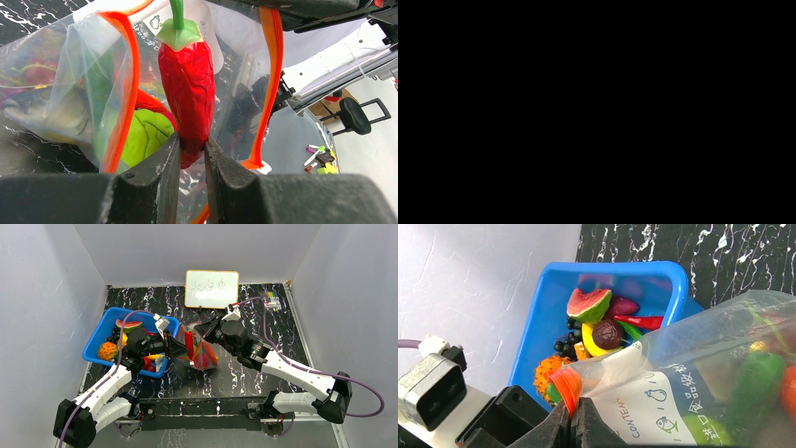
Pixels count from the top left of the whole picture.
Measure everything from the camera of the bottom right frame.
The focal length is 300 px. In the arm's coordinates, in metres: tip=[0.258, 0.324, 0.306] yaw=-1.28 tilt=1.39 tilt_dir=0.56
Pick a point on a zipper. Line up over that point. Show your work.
Zipper: pixel (568, 388)
Going straight down, the gripper lands at: (624, 411)
Offset right in the image ≈ 0.008 m, ignoring height (the point only appears left of the landing spot because of the viewpoint)
Offset up in the image ≈ 0.004 m
Image right, in the arm's axes = (cos(yaw), sin(yaw)) = (cos(-1.28), sin(-1.28)) = (0.287, -0.958)
Image up, in the arm's axes = (-sin(yaw), cos(yaw)) = (0.958, 0.287)
Move = offset right * image right + offset up * image up = 0.008 * (0.287, -0.958) + 0.004 * (0.958, 0.287) = (0.006, -0.007) m
New position = tip + move = (0.258, 0.324) + (0.006, -0.007) = (0.264, 0.317) m
Length of the move = sqrt(0.006^2 + (-0.007)^2) = 0.009 m
Lined up already (within 0.02 m)? 0.009 < 0.02, so yes
